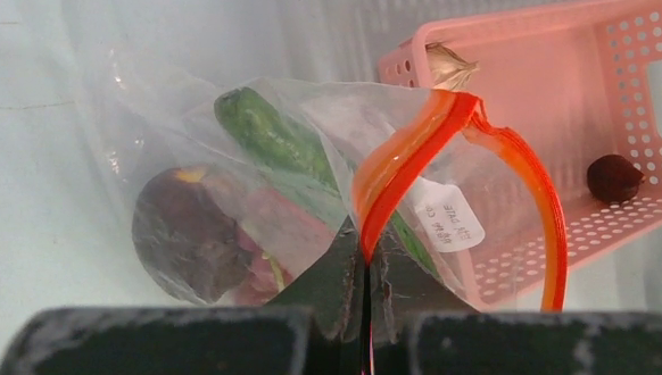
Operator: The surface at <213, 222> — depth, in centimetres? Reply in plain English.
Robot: Seen from the camera, the surface at <213, 222> lies at a depth of 33.9 cm.
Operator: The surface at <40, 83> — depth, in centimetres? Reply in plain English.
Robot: Seen from the camera, the surface at <40, 83> lies at a depth of 31.7 cm.
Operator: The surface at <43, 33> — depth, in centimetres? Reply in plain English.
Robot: Seen from the camera, the surface at <43, 33> lies at a depth of 31.7 cm.
